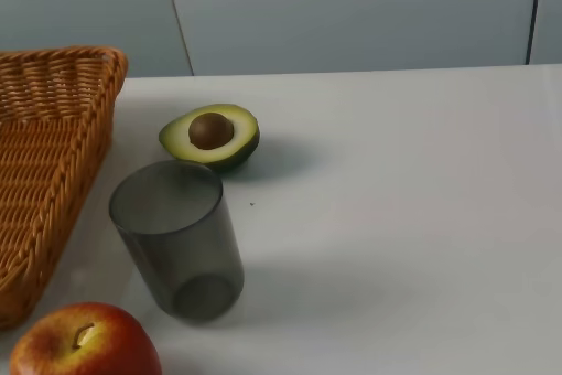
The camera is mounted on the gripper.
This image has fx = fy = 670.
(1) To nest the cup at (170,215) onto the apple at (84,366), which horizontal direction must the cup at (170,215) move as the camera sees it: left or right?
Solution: left
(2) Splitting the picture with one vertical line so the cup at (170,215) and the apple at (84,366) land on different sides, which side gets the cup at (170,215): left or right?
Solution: right
